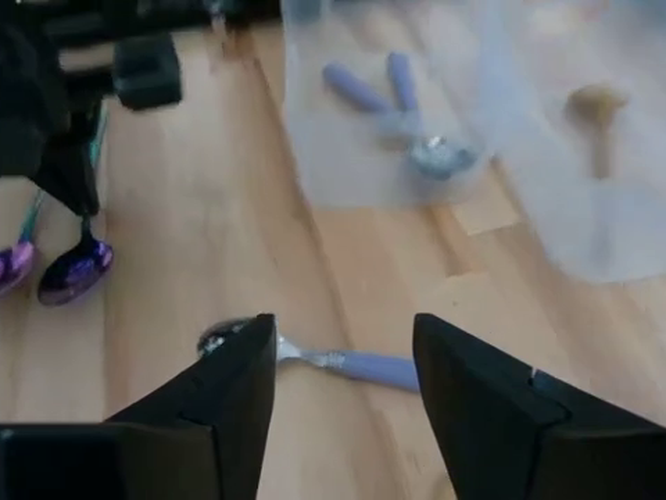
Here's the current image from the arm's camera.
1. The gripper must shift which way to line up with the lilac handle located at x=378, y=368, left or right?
Aligning the TCP with the lilac handle located at x=378, y=368 requires a shift to the right.
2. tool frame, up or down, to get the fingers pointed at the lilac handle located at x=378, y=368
In the tool frame, the vertical direction toward the lilac handle located at x=378, y=368 is down.
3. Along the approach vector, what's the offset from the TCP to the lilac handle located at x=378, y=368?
Moving straight along its axis, the tool tip reaches the level of the lilac handle located at x=378, y=368 after 10.9 cm.
